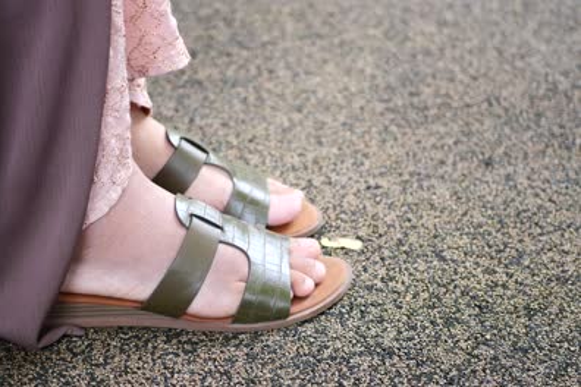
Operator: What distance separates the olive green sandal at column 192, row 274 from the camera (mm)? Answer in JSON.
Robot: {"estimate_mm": 1009}
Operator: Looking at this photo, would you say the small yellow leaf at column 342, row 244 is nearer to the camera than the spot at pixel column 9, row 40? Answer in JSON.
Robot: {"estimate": false}
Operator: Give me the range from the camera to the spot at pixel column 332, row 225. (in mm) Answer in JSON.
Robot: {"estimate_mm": 1154}
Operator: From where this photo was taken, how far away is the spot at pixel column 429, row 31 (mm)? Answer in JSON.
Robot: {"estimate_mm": 1510}
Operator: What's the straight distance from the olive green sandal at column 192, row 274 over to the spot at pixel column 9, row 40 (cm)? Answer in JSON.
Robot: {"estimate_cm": 23.5}
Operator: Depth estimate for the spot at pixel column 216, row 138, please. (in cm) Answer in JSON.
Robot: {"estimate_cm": 128.3}
